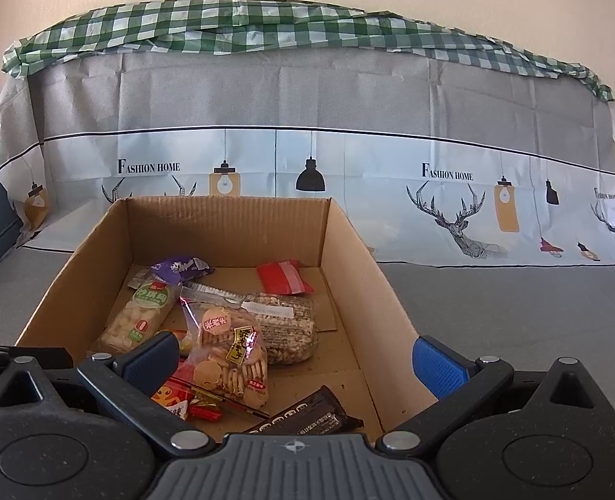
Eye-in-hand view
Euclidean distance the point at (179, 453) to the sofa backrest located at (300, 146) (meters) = 0.670
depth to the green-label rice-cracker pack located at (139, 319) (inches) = 13.1
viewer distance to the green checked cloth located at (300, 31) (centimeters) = 61.3
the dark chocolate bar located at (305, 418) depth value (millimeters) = 263
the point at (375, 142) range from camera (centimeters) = 69.7
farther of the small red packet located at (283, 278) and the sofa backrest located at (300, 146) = sofa backrest
